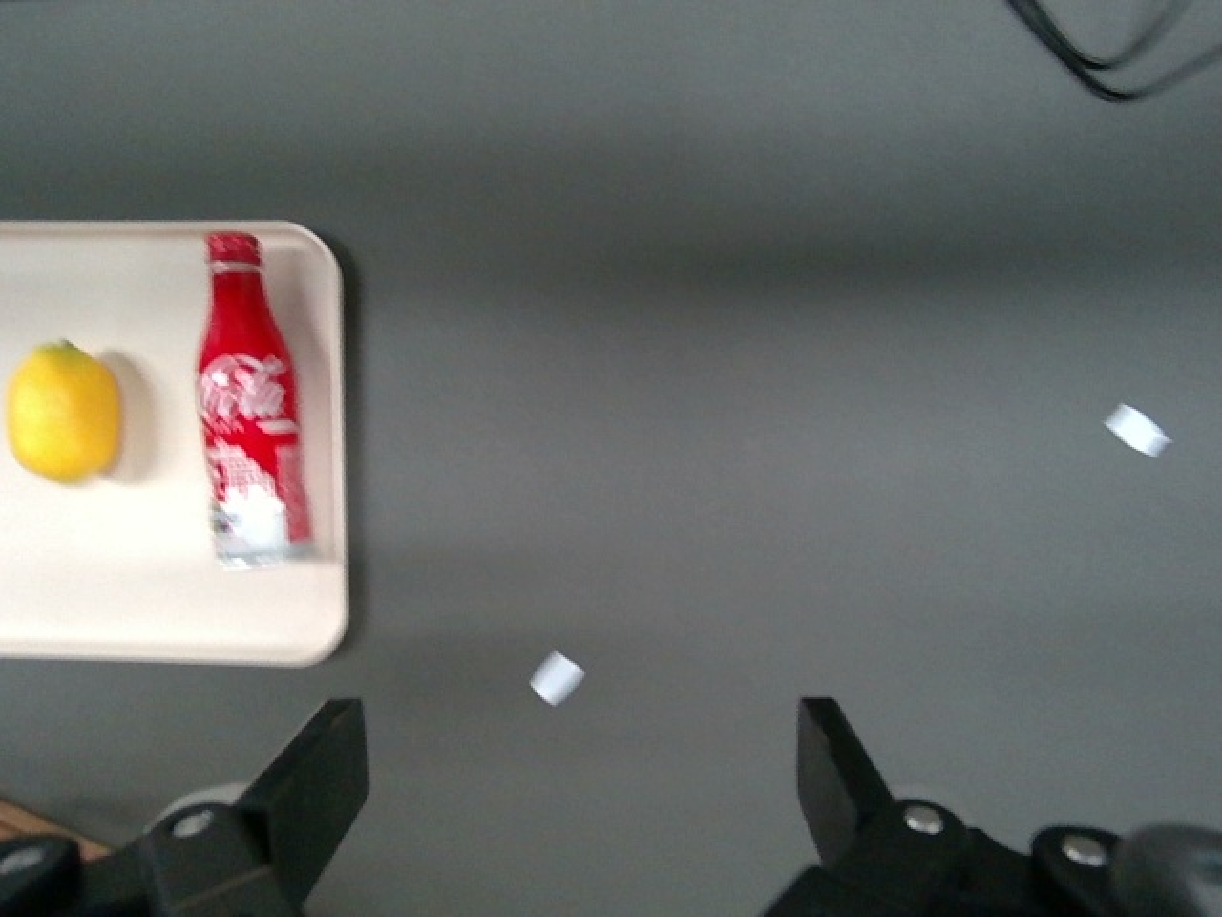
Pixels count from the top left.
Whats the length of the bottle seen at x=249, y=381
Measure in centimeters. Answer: 19.1
